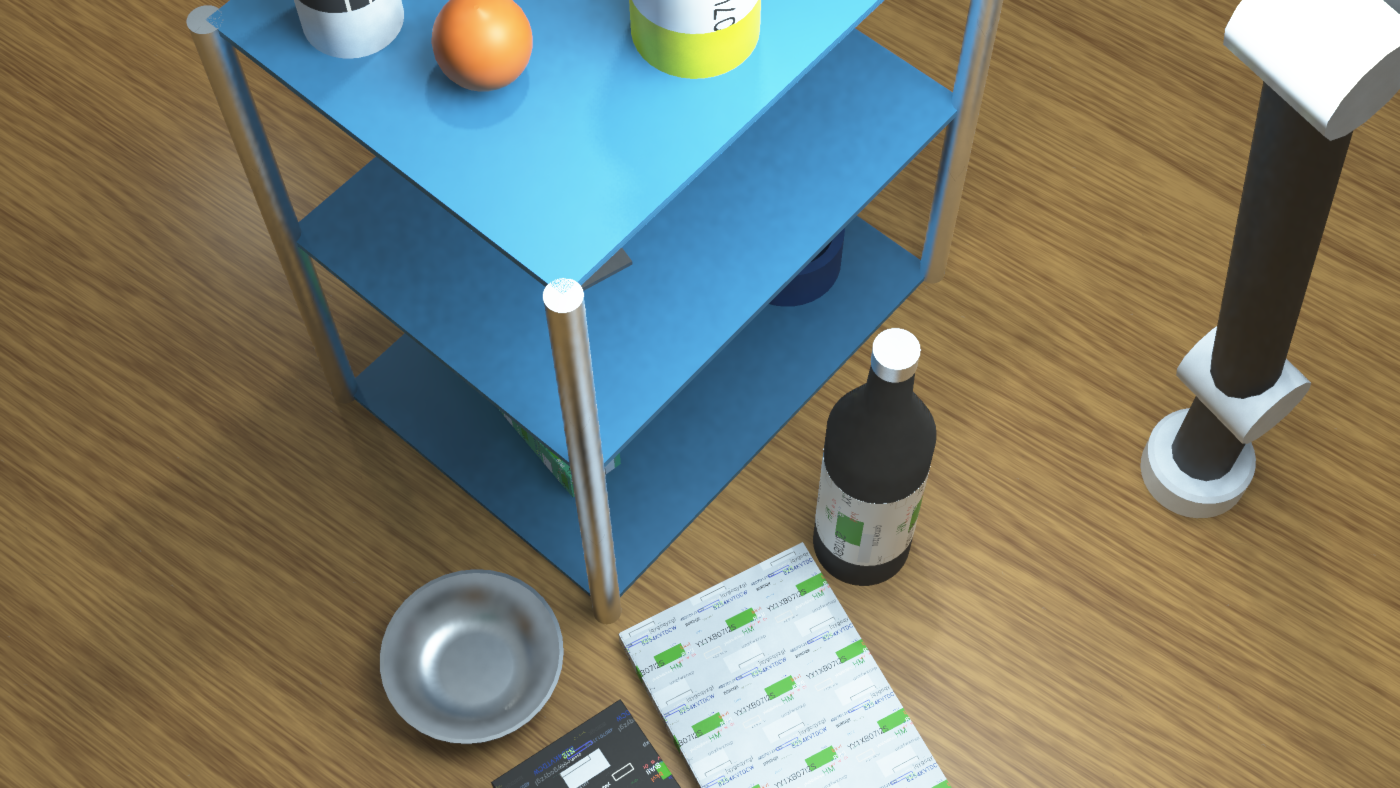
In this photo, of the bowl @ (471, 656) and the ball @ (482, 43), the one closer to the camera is the ball.
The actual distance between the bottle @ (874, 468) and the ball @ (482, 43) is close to 0.41 m.
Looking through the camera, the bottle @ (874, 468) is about 1.21 m away.
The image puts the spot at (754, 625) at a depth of 1.35 m.
